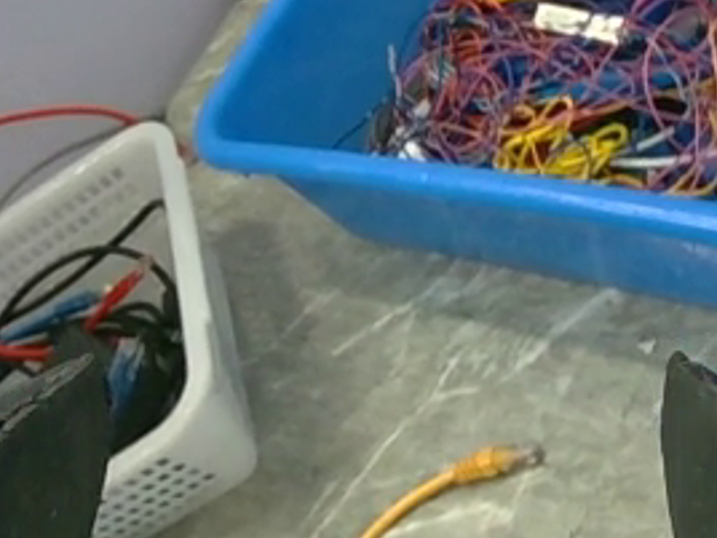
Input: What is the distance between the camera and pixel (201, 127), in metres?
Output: Estimated at 0.615 metres.
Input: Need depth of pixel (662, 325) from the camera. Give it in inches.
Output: 20.6 inches, roughly.
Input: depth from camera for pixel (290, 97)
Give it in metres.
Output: It's roughly 0.647 metres from the lens.
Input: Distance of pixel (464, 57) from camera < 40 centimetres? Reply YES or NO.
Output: NO
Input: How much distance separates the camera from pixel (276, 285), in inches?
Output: About 27.6 inches from the camera.
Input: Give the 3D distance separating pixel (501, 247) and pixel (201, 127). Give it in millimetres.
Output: About 189 millimetres, straight-line.
